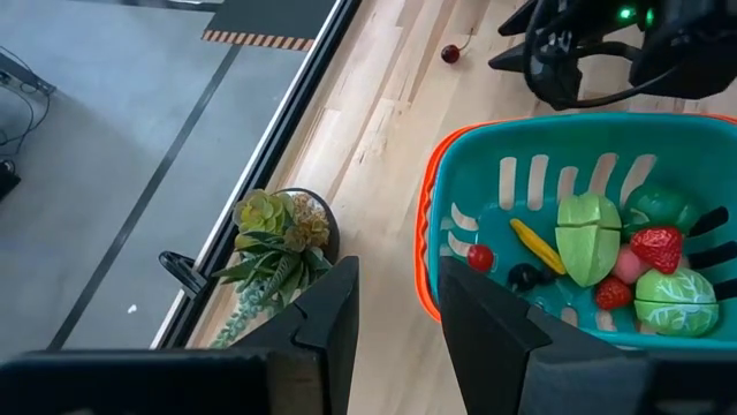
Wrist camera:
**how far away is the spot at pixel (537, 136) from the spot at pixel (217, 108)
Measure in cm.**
181.8 centimeters

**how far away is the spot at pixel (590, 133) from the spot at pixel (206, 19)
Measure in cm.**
242.7 centimeters

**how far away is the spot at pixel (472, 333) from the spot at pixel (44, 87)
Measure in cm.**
313.1 centimeters

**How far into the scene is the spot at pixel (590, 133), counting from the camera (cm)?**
28.7 centimeters

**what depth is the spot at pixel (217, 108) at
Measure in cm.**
182.3 centimeters

